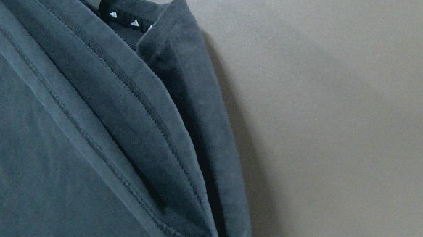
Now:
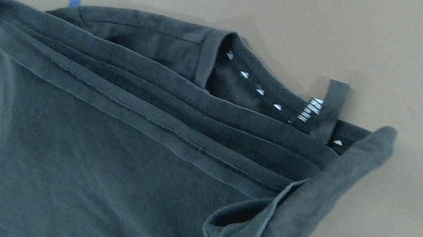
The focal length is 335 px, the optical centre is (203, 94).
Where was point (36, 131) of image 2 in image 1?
out of view
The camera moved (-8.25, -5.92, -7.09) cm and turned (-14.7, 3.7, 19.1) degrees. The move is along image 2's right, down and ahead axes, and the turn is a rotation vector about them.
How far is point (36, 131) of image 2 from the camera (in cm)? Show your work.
In image 1: out of view, so can't triangulate
Estimated depth ≈ 34.7 cm
